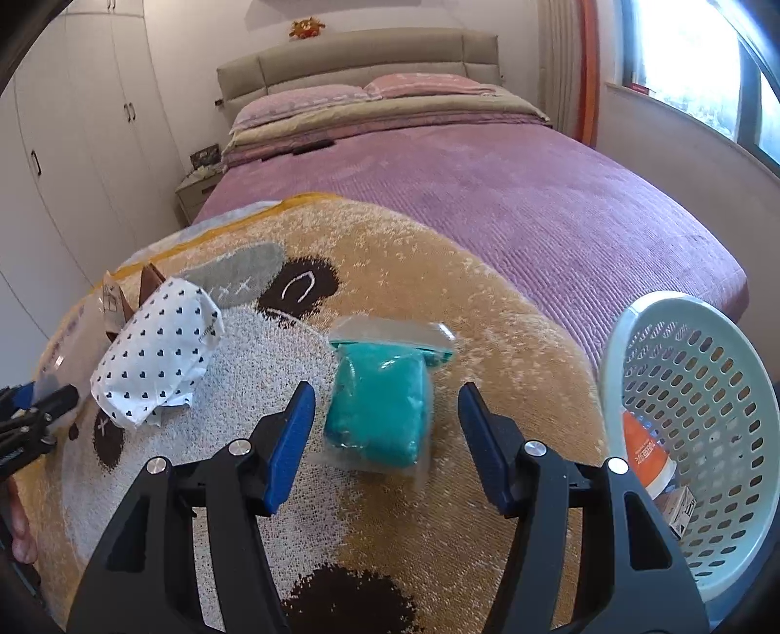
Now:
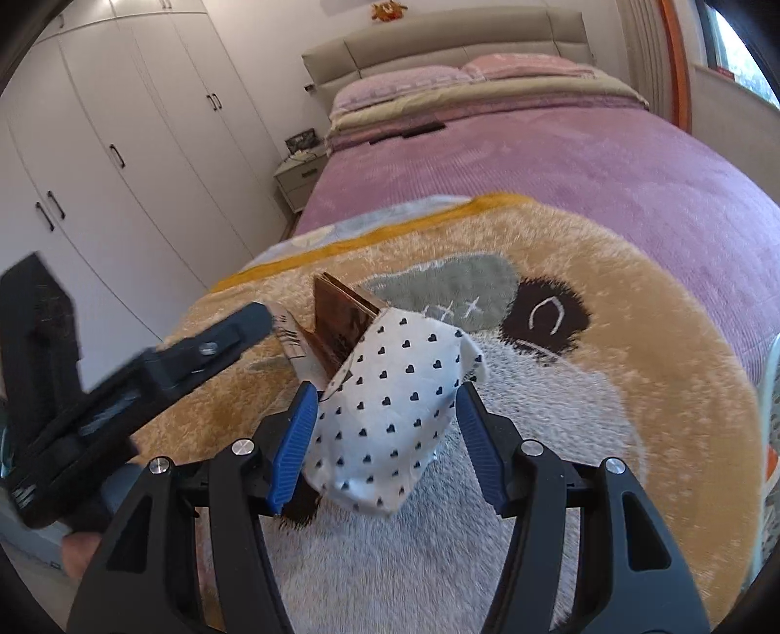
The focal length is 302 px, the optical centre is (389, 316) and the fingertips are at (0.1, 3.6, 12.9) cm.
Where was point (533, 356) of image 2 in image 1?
[276, 321]
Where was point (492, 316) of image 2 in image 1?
[255, 291]
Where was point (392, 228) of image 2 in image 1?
[215, 230]
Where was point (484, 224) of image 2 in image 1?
[278, 219]
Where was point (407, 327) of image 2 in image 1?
[171, 287]
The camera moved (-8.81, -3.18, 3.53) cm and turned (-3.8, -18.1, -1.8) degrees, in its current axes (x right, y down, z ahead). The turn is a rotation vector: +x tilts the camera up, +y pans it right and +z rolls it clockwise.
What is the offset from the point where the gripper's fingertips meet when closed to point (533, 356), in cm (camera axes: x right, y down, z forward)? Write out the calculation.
Match in image 1: (276, 321)
Lens distortion: too large to triangulate
Estimated depth ≈ 14.7 cm
Right of the camera ≈ 7.7 cm
Down from the camera ≈ 2.2 cm
Offset = (right, down, depth) − fingertips = (7.7, 2.2, 14.7) − (0.1, 3.6, 12.9) = (7.6, -1.4, 1.8) cm
Between the fingers? no
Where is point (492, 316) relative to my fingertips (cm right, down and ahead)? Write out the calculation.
Match in image 1: (255, 291)
Lens distortion: too large to triangulate
Estimated depth ≈ 17.1 cm
Right of the camera ≈ 6.1 cm
Down from the camera ≈ 0.0 cm
Offset = (right, down, depth) − fingertips = (6.1, 0.0, 17.1) − (0.1, 3.6, 12.9) = (6.0, -3.6, 4.2) cm
Between the fingers? no
